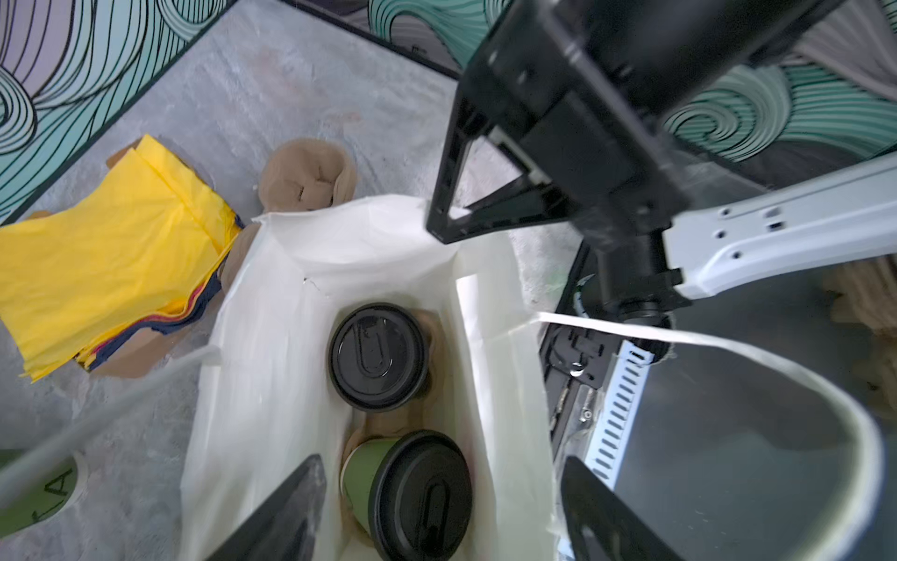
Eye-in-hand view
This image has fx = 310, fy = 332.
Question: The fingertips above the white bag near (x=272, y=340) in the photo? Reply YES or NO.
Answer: NO

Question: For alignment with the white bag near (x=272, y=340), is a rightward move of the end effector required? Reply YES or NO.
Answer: NO

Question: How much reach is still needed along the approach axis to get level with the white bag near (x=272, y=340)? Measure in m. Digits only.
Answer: 0.082

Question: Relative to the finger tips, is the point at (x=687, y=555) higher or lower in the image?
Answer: lower

